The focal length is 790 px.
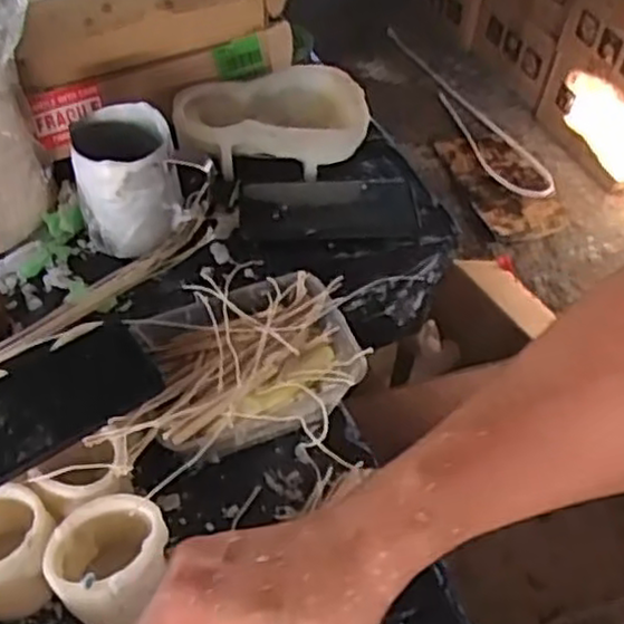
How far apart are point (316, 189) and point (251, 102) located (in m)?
0.113

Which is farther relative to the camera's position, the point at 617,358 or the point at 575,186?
the point at 575,186

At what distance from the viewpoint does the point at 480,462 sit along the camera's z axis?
1.169ft

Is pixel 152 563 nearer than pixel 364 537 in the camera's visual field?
No

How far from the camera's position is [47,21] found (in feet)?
2.027

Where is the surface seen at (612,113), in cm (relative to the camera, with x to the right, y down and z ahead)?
(63.7, -42.7, 177.0)

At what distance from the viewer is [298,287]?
2.104 feet

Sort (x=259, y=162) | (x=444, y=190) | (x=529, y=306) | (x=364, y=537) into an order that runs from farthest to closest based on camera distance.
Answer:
(x=444, y=190) → (x=529, y=306) → (x=259, y=162) → (x=364, y=537)

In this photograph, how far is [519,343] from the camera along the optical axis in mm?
1604

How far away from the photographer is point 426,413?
2.425ft

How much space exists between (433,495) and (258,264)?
351 millimetres

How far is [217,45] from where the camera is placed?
76.6cm

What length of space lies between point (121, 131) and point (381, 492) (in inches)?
16.68

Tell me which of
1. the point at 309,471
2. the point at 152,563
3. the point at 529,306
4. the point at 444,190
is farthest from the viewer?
the point at 444,190

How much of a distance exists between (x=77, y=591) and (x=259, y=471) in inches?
7.17

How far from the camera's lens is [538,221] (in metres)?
1.783

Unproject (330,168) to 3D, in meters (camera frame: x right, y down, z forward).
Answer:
(0.017, -0.137, 0.754)

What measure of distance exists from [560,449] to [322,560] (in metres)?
0.118

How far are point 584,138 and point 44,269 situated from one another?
154.8 centimetres

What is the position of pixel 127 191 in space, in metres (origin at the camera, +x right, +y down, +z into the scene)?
(-0.147, -0.096, 0.614)

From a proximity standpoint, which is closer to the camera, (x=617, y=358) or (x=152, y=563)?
(x=617, y=358)

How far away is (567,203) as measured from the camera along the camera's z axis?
1.841 m

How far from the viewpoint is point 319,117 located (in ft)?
2.562
